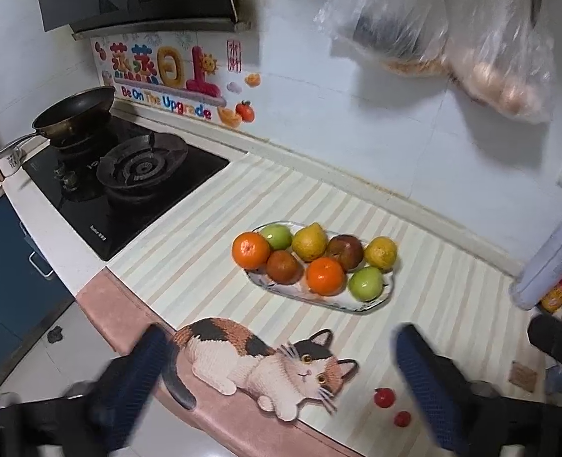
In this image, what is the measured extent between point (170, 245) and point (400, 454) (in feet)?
1.818

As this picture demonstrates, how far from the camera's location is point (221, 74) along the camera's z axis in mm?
694

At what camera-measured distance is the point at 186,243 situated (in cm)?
58.8

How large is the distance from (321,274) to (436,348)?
0.243 metres

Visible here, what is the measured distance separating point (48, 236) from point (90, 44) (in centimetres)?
85.1

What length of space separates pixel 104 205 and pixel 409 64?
705 mm

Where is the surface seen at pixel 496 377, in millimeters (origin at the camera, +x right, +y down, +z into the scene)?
(387, 262, 398)

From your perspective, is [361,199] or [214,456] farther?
[214,456]

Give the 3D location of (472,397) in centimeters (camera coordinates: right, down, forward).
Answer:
(5.5, 4.8, 6.5)

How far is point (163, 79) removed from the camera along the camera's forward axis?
32.28 inches

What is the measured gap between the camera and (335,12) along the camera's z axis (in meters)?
0.341

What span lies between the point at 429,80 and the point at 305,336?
48.4 cm

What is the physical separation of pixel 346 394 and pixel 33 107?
4.430 feet

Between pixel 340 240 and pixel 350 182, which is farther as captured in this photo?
pixel 350 182

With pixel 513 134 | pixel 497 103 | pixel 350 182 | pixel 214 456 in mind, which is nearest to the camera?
pixel 497 103

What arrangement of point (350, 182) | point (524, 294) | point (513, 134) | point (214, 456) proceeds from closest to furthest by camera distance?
point (513, 134)
point (524, 294)
point (350, 182)
point (214, 456)

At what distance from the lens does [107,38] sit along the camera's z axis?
0.824 m

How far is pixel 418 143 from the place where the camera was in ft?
1.759

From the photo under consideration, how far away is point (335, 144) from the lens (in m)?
0.653

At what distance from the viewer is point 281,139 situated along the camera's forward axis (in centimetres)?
73.5

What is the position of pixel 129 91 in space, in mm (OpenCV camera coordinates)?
(-562, -515, 960)

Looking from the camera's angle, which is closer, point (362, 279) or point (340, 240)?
point (362, 279)

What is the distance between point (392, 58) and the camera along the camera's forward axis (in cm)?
38.2
